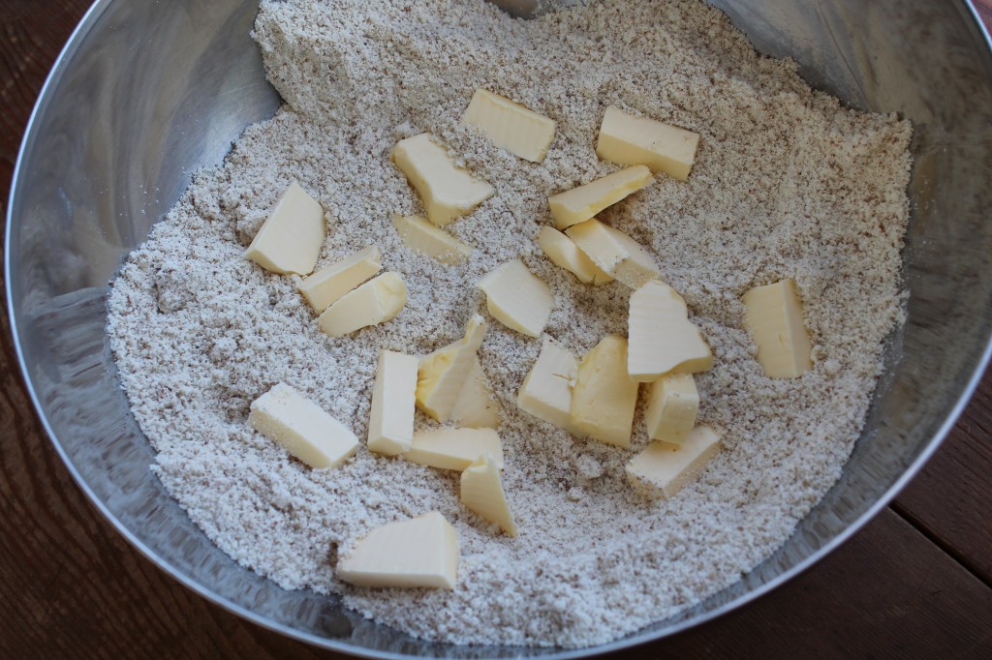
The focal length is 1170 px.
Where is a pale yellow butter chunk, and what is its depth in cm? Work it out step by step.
Position in the image: (405, 555)
Edge pixels: (337, 567), (457, 546)
Span in the image = √((457 - 337)² + (567 - 546)²) = 122 px
Actual span ≈ 3.5 cm
Depth = focal length × actual span / span in the image = 1170 × 3.5 / 122 = 33.6 cm
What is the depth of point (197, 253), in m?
0.39
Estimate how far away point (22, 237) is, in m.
0.37
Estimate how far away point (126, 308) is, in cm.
38.6
